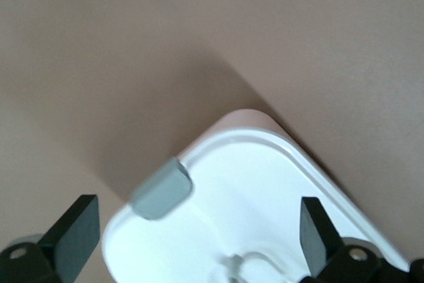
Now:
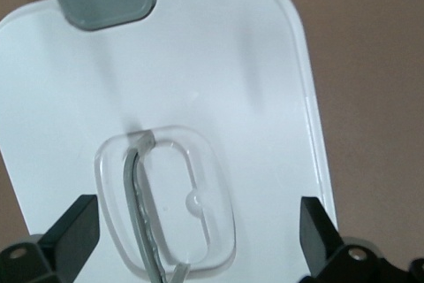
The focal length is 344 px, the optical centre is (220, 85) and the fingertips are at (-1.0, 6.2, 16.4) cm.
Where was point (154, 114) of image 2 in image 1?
[231, 244]
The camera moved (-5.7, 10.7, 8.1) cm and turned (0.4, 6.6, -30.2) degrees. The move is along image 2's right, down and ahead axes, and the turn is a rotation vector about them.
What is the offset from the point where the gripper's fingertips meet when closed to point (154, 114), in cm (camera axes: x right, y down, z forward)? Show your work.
Same point in image 1: (231, 244)
Lens distortion: small
Without the rotation = (231, 244) rotated by (-0.4, -6.6, 30.2) degrees = (109, 223)
Shift in y = 223 - 114 = 109 px
Pixels from centre = 223 - 85 = 138 px
Depth = (focal length · move down - pixels from centre · move ahead) / shift = (344 · 10.7 - 138 · 8.1) / 109 = (3680.8 - 1117.8) / 109 = 2563 / 109 = 23.5 cm
Right of the camera = (x - centre x) · depth / focal length = (154 - 220) · 23.5 / 344 = -4.5 cm
Down from the camera = (y - centre y) · depth / focal length = (114 - 85) · 23.5 / 344 = 2.0 cm
Offset = (right, down, depth) - fingertips = (-4.5, 2.0, 23.5) - (-1.0, 6.2, 16.4) = (-3.5, -4.2, 7.1) cm
Would closing now pinch that exact spot? no
